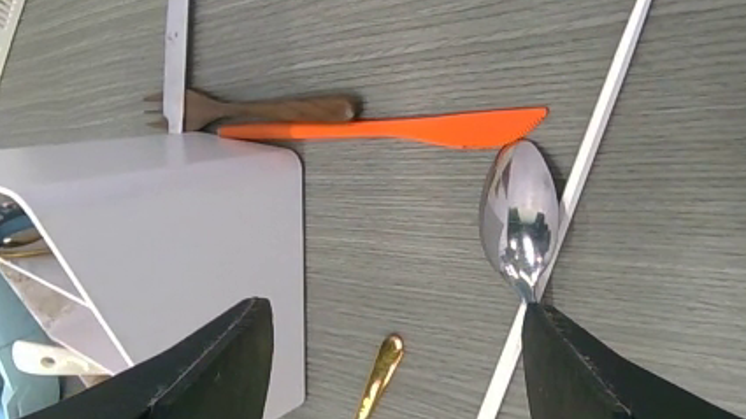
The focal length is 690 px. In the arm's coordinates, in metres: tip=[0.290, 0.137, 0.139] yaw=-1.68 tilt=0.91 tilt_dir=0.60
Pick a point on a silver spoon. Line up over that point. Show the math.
Silver spoon: at (518, 213)
Where the gripper would land: (620, 220)
Offset right in the picture ≈ -0.036 m
Offset up in the picture ≈ -0.001 m
Picture right, in the arm's axes = (cos(yaw), sin(yaw)) = (cos(-1.68), sin(-1.68)) = (-0.109, -0.994)
Picture up, in the arm's axes = (-sin(yaw), cos(yaw)) = (0.994, -0.109)
Move = offset right × picture right + offset up × picture up = -0.036 × (-0.109, -0.994) + (-0.001) × (0.994, -0.109) = (0.003, 0.036) m
Target = tip + move = (0.290, 0.137) + (0.003, 0.036) = (0.293, 0.173) m
Length of the move = √(0.003² + 0.036²) = 0.036 m
Lined up to begin with (within 0.02 m)? 0.036 ≥ 0.02, so no
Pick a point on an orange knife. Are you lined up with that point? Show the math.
Orange knife: at (492, 128)
Where the gripper would land: (620, 220)
Offset right in the picture ≈ -0.052 m
Offset up in the picture ≈ 0.028 m
Picture right, in the arm's axes = (cos(yaw), sin(yaw)) = (cos(-1.68), sin(-1.68)) = (-0.109, -0.994)
Picture up, in the arm's axes = (-sin(yaw), cos(yaw)) = (0.994, -0.109)
Move = offset right × picture right + offset up × picture up = -0.052 × (-0.109, -0.994) + 0.028 × (0.994, -0.109) = (0.034, 0.049) m
Target = tip + move = (0.290, 0.137) + (0.034, 0.049) = (0.324, 0.186) m
Length of the move = √(0.034² + 0.049²) = 0.060 m
Lined up (within 0.02 m)? 0.060 ≥ 0.02, so no
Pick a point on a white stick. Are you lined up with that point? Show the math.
White stick: at (502, 374)
Where the gripper would land: (620, 220)
Offset right in the picture ≈ -0.044 m
Offset up in the picture ≈ -0.071 m
Picture right, in the arm's axes = (cos(yaw), sin(yaw)) = (cos(-1.68), sin(-1.68)) = (-0.109, -0.994)
Picture up, in the arm's axes = (-sin(yaw), cos(yaw)) = (0.994, -0.109)
Move = offset right × picture right + offset up × picture up = -0.044 × (-0.109, -0.994) + (-0.071) × (0.994, -0.109) = (-0.066, 0.051) m
Target = tip + move = (0.290, 0.137) + (-0.066, 0.051) = (0.224, 0.188) m
Length of the move = √((-0.066)² + 0.051²) = 0.083 m
Lined up (within 0.02 m)? 0.083 ≥ 0.02, so no
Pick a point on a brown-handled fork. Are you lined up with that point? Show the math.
Brown-handled fork: at (206, 111)
Where the gripper would land: (620, 220)
Offset right in the picture ≈ -0.227 m
Offset up in the picture ≈ 0.027 m
Picture right, in the arm's axes = (cos(yaw), sin(yaw)) = (cos(-1.68), sin(-1.68)) = (-0.109, -0.994)
Picture up, in the arm's axes = (-sin(yaw), cos(yaw)) = (0.994, -0.109)
Move = offset right × picture right + offset up × picture up = -0.227 × (-0.109, -0.994) + 0.027 × (0.994, -0.109) = (0.052, 0.223) m
Target = tip + move = (0.290, 0.137) + (0.052, 0.223) = (0.342, 0.360) m
Length of the move = √(0.052² + 0.223²) = 0.229 m
Lined up (within 0.02 m)? 0.229 ≥ 0.02, so no
